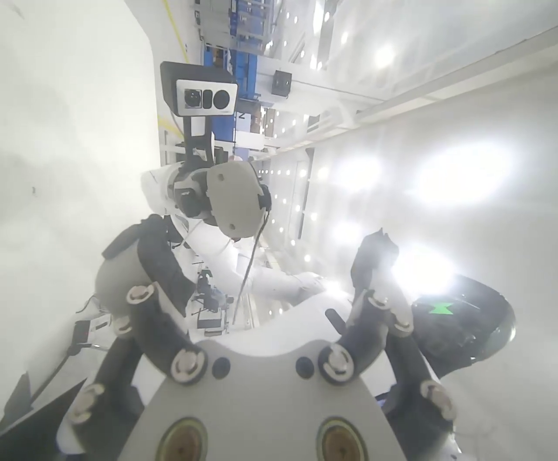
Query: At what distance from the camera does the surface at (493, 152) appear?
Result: Somewhere near 5.5ft.
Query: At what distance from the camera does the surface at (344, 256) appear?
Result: Somewhere near 13.0ft.
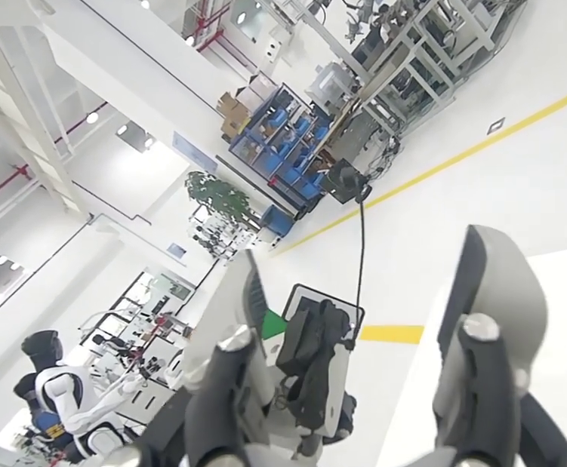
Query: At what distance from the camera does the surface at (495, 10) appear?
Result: Somewhere near 10.7ft.
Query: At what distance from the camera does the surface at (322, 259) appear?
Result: Somewhere near 11.5ft.
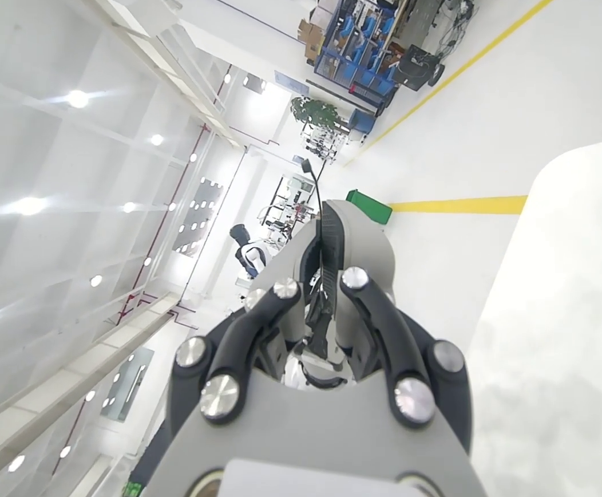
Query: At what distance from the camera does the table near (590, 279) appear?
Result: Somewhere near 0.9ft.
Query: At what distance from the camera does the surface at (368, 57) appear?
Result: Somewhere near 12.1ft.
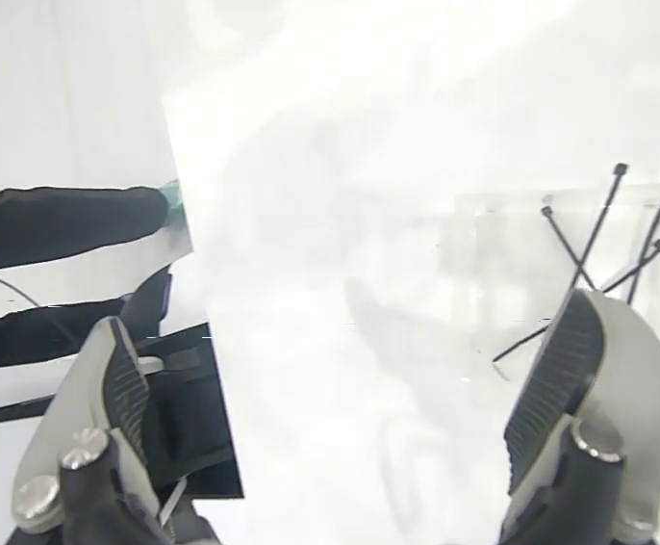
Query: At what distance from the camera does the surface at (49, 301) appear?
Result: Somewhere near 5.2ft.
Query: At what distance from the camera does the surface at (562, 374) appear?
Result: Somewhere near 0.3ft.
